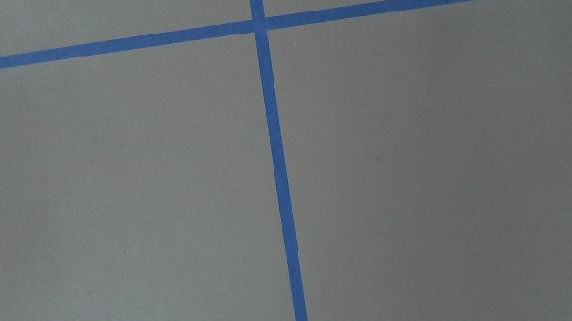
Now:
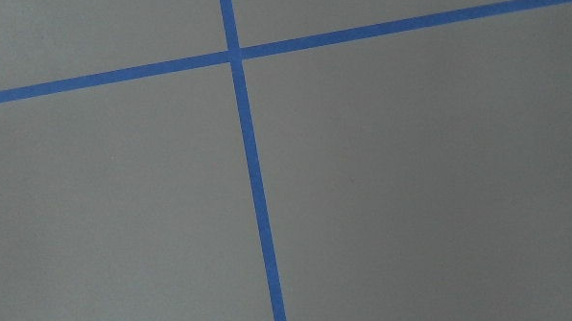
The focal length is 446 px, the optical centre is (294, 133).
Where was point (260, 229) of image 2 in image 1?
[280, 207]
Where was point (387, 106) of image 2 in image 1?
[416, 84]
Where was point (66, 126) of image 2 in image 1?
[81, 94]
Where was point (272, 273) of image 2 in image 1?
[291, 252]
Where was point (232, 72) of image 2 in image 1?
[256, 42]
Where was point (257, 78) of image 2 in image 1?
[282, 49]
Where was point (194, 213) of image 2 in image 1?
[212, 188]
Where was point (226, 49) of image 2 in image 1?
[250, 18]
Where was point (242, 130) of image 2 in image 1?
[264, 104]
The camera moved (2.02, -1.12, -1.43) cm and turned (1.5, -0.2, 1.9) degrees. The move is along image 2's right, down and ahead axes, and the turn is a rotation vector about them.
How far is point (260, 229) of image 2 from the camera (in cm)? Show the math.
In image 1: (280, 207)
Lens distortion: small
With the camera's turn undone = (280, 207) rotated by (-1.5, 0.2, -1.9) degrees = (284, 219)
Parallax in x = 284 − 260 = 24 px
Pixels from centre = 284 − 294 = -10 px
Depth = (focal length × move right − pixels from centre × move ahead) / parallax = (446 × 2.02 − (-10) × (-1.43)) / 24 = (900.92 − 14.3) / 24 = 886.62 / 24 = 36.9 cm
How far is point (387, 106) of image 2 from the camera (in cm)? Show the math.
In image 1: (416, 84)
Lens distortion: small
With the camera's turn undone = (416, 84) rotated by (-1.5, 0.2, -1.9) degrees = (416, 92)
Parallax in x = 416 − 387 = 29 px
Pixels from centre = 416 − 294 = 122 px
Depth = (focal length × move right − pixels from centre × move ahead) / parallax = (446 × 2.02 − 122 × (-1.43)) / 29 = (900.92 − (-174.46)) / 29 = 1075.38 / 29 = 37.1 cm
